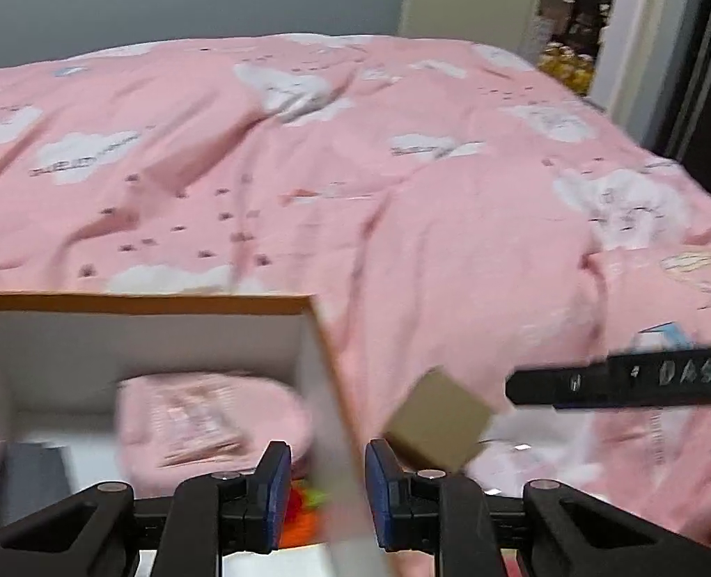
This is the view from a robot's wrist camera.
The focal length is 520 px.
Out of point (227, 200) and point (627, 54), which one is the farther away?
point (627, 54)
What's the camera's distance to point (498, 286)?
44.3 cm
Looking at this photo, is point (177, 35) farther from the camera than point (57, 140)?
yes
Which is further into the scene, point (40, 245) or point (224, 329)?
point (40, 245)
Could you tell me how far apart point (177, 35) and point (498, 286) really are?
187.1 cm
